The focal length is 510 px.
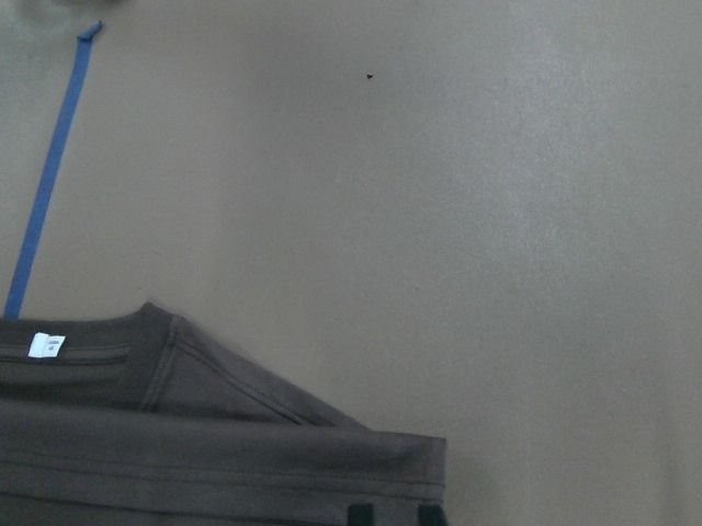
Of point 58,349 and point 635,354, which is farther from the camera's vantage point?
point 58,349

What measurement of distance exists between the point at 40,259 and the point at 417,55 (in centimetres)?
24.8

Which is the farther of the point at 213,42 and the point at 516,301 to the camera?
the point at 213,42

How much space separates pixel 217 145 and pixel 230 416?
0.15m

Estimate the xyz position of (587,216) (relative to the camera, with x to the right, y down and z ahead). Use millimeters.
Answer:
(120, -23, 259)

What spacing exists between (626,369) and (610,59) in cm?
16.8

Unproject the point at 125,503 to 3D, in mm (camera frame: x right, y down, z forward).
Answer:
(-112, 120, 250)

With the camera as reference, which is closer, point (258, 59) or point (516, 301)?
point (516, 301)

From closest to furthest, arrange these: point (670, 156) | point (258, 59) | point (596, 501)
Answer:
point (596, 501)
point (670, 156)
point (258, 59)

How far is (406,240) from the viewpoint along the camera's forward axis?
267 mm

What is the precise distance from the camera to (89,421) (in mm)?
263

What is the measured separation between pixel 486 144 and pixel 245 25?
0.17m

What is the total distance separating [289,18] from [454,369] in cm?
23.1

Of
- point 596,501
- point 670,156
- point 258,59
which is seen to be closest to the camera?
point 596,501

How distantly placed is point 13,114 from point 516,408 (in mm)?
343

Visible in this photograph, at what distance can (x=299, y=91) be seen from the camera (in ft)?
0.98

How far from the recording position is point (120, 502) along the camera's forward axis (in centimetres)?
25.0

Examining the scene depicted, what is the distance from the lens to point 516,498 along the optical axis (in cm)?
23.1

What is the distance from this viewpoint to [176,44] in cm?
31.7

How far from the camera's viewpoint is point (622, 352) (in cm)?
24.1

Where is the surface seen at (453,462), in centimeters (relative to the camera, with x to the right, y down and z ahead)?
(4.7, 9.5, 23.8)

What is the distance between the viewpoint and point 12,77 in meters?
0.33

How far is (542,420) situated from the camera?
238mm
